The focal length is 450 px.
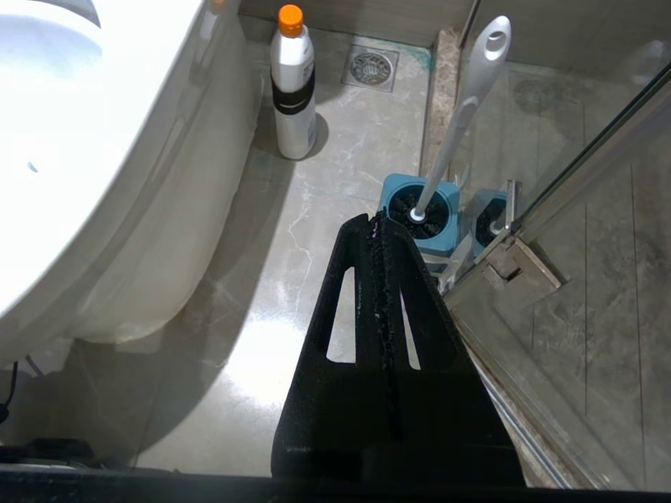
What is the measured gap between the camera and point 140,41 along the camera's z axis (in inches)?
14.53

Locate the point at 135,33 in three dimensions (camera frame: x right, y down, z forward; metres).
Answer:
(-0.158, -0.173, 0.358)

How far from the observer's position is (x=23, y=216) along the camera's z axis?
1.004 ft

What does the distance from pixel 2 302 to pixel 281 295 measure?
429 mm

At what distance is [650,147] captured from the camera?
26.7 cm

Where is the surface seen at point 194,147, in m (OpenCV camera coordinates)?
(-0.174, -0.129, 0.562)

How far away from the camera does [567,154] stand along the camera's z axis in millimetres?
339

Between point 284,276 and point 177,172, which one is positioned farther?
point 284,276

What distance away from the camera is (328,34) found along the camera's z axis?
37.54 inches

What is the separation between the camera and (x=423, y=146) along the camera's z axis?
0.824 m

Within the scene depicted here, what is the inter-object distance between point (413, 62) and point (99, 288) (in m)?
0.759

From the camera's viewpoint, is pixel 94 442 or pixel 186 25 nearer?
pixel 186 25

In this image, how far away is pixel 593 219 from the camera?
12.90 inches

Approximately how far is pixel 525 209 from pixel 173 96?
315mm

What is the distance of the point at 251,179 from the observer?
2.580ft

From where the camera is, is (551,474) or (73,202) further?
(551,474)

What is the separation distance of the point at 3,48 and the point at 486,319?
614 mm

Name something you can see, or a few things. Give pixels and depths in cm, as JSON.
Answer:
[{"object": "orange cap", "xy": [290, 21], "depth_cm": 57.2}, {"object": "brush", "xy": [466, 105], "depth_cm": 42.7}, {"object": "bowl", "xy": [19, 140], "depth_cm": 48.8}]
